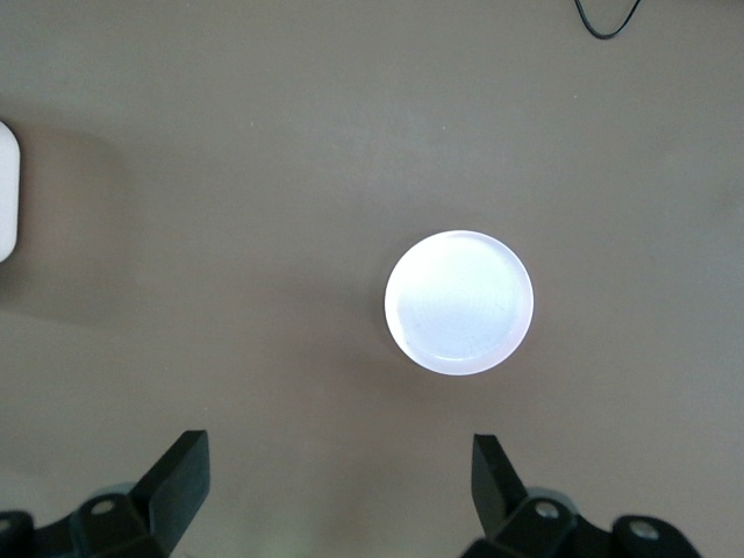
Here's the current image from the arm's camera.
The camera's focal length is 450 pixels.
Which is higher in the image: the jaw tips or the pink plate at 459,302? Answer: The pink plate at 459,302.
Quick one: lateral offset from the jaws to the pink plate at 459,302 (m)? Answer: Right 0.12 m.
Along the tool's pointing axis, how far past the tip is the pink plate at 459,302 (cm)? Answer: Roughly 41 cm.
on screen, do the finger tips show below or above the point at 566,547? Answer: Above.
